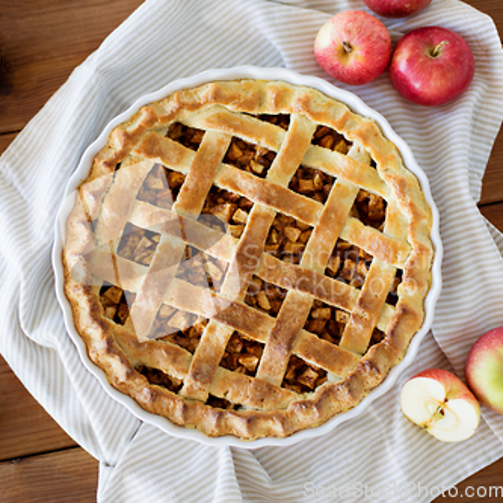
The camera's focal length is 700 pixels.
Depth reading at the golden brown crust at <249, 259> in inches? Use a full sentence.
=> Along the camera's viewing axis, the golden brown crust at <249, 259> is 20.9 inches out.
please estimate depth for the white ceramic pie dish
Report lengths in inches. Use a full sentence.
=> The distance from the camera to the white ceramic pie dish is 21.7 inches.
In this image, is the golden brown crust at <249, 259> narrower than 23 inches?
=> Yes.
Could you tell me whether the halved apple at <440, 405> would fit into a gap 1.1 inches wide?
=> No.
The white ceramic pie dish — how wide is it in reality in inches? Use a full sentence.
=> In reality, the white ceramic pie dish is 11.9 inches wide.
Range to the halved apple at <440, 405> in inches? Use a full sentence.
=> Looking through the camera, the halved apple at <440, 405> is about 21.8 inches away.
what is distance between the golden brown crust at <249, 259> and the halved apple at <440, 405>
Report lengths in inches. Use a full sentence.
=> Taking depth into account, the golden brown crust at <249, 259> and the halved apple at <440, 405> are 7.5 inches apart.
